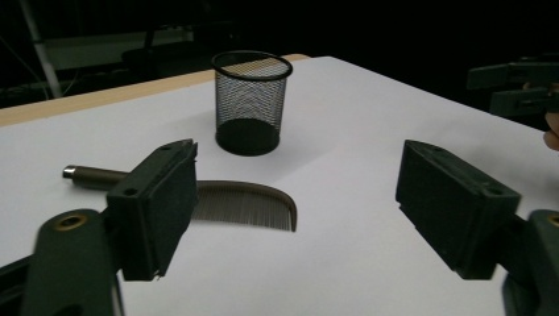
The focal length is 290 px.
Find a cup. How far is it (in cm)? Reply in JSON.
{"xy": [257, 95], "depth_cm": 29.8}
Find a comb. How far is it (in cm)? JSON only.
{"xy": [237, 202], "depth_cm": 27.3}
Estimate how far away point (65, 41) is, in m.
1.339
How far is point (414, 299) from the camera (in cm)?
21.8
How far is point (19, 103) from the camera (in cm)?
152.9
